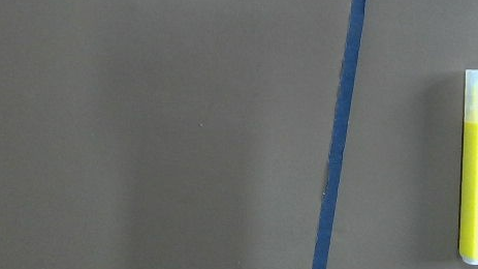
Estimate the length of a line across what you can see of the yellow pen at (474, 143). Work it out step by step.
Physical size ~ 13.5 cm
Edge pixels: (470, 264), (477, 69)
Size in pixels = sqrt((477 - 470)**2 + (264 - 69)**2) = 195 px
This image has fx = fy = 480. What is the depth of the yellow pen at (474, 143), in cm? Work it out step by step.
Distance from the camera = focal length * physical size / size in pixels = 480 * 13.5 / 195 = 33.2 cm
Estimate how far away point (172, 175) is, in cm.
34.1
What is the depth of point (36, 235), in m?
0.345
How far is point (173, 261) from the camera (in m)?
0.343
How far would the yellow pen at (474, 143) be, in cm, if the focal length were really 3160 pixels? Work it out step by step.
Distance from the camera = focal length * physical size / size in pixels = 3160 * 13.5 / 195 = 218.8 cm
